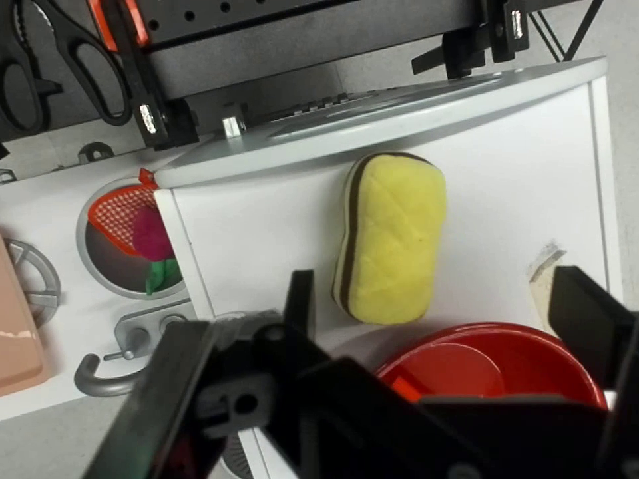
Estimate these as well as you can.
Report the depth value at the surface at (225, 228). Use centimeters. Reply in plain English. Relative to the camera, the surface at (225, 228) sits at a depth of 27.1 centimeters.
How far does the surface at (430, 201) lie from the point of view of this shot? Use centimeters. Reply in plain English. The range from the camera to the surface at (430, 201) is 23.5 centimeters.
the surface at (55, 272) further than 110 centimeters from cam nope
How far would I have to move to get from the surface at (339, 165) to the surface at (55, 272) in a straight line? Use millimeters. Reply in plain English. The estimated distance from the surface at (55, 272) to the surface at (339, 165) is 537 millimeters.
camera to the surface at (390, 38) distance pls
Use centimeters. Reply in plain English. The depth of the surface at (390, 38) is 36.8 centimeters.
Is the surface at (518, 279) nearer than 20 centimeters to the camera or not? nope
